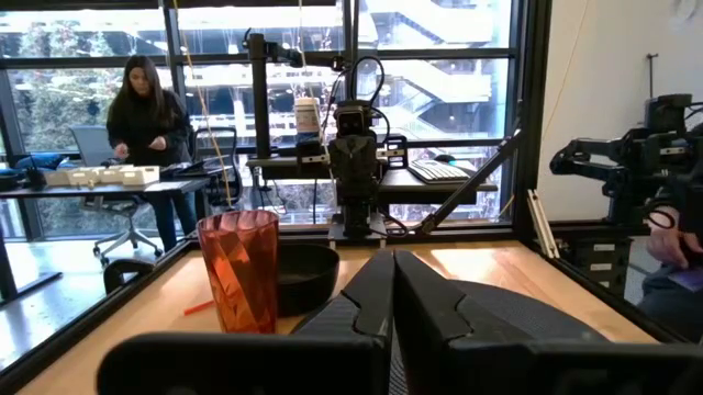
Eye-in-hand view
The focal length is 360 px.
How far is point (665, 72) from where the picture was taken? (in centimetres) Just the number.
277

How far is point (23, 326) from where the picture was taken? (in centimetres) Just the number.
208

How far is point (446, 286) from where the picture was taken? (in centimetres) Just the number.
8

How far is point (109, 154) from where the picture was taken? (in centimetres) Just the number.
300

How far is point (419, 58) from where the picture was taken? (in centimetres) Just the number.
334

How far is point (97, 61) from where the picture was taken? (in centimetres) Just the number.
322

Estimate how far from the lens point (68, 240) is. (in centimetres) Just the number.
347

Straight-line distance, point (23, 326) to point (68, 240)? (in centimetres) Just the number.
167

